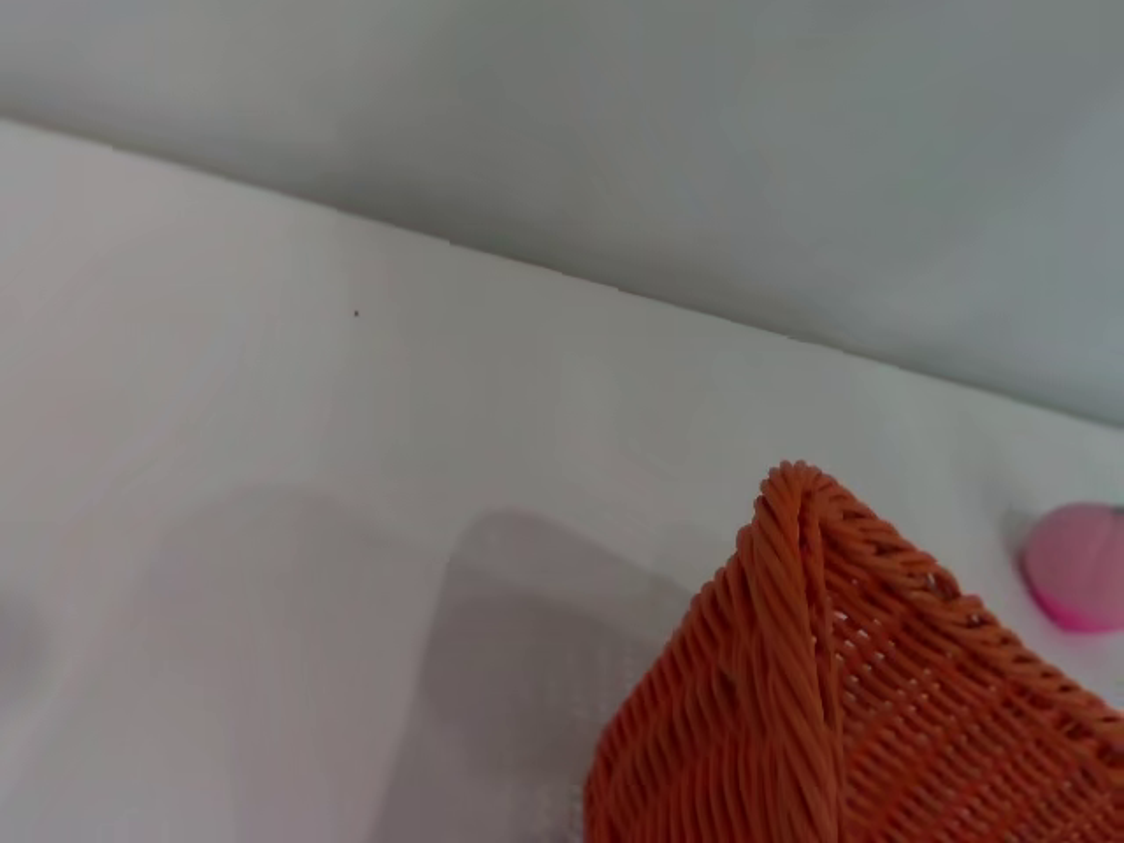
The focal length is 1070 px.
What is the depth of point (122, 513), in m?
0.302
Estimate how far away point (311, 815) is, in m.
0.271
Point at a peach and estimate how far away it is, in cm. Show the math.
Location: (1075, 564)
Edges: (1070, 504), (1070, 631)
Span in the image = 631 - 504 = 127 px
Actual span ≈ 5.4 cm
Depth = focal length * actual span / span in the image = 1070 * 5.4 / 127 = 45.5 cm
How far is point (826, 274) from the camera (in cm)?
49.7
